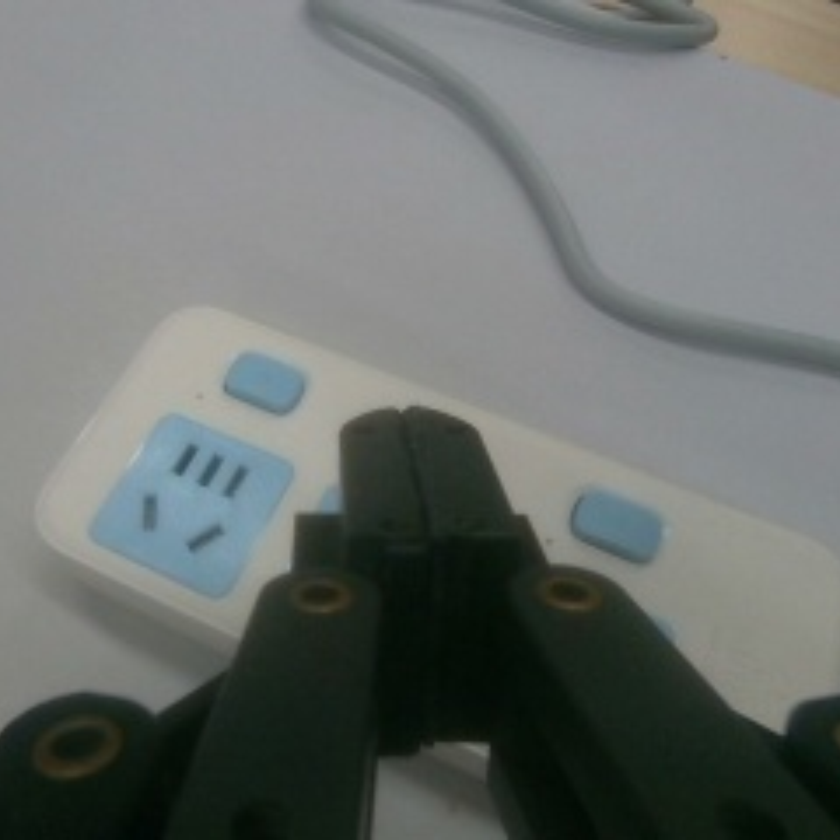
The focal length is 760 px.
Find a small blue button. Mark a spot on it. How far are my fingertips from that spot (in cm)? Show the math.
Where the fingertips would meet: pixel (395, 464), depth ≈ 11.2 cm
Small blue button: pixel (267, 383), depth ≈ 17.6 cm
Forward = object depth - fingertip depth = 17.6 - 11.2 = 6.4 cm
Right of the fingertips ≈ -2.4 cm
Down from the fingertips ≈ -1.5 cm
Straight-line distance = √(forward² + right² + down²) = √(6.4² + (-2.4)² + (-1.5)²) = 7.0 cm
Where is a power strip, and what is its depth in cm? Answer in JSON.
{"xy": [194, 467], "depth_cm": 16.8}
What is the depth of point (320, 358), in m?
0.182
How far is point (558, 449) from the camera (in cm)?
17.1
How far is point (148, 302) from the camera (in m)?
0.226
